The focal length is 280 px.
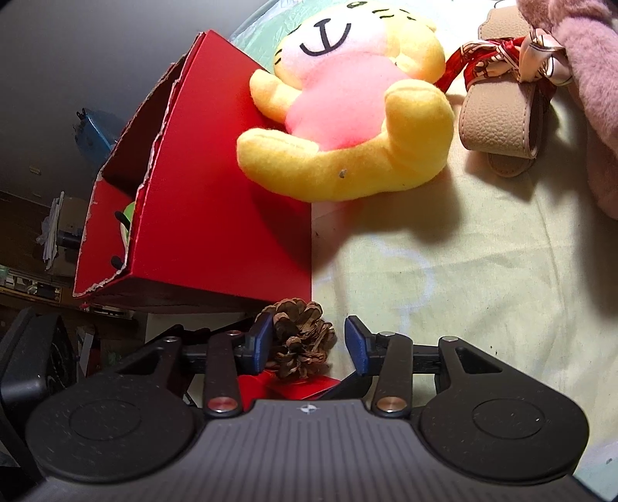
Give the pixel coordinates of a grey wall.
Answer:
(77, 58)

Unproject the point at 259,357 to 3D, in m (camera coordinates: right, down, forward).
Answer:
(-0.017, 0.036, 0.091)

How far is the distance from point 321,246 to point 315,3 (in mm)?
378

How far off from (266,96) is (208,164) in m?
0.068

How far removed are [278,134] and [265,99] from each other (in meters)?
0.054

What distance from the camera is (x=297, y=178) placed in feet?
0.484

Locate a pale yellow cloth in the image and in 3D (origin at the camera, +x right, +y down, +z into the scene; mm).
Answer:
[483,270], at (91, 11, 131)

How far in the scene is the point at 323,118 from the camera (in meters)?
0.144

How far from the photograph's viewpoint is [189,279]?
127mm

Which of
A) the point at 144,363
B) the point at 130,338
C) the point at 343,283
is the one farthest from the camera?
the point at 130,338

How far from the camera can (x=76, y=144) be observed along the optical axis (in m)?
0.820

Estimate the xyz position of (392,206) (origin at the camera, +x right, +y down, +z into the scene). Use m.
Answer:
(0.052, -0.027, 0.174)

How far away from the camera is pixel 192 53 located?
0.147 meters

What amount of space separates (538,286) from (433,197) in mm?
80

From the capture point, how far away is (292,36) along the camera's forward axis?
16.1 cm

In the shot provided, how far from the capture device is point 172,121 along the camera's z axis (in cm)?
12.9

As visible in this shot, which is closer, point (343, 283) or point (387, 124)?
point (387, 124)

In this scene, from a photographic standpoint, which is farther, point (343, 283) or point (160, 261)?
point (343, 283)

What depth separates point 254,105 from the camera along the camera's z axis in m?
0.183

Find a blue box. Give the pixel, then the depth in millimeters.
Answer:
[93, 131], 707 millimeters
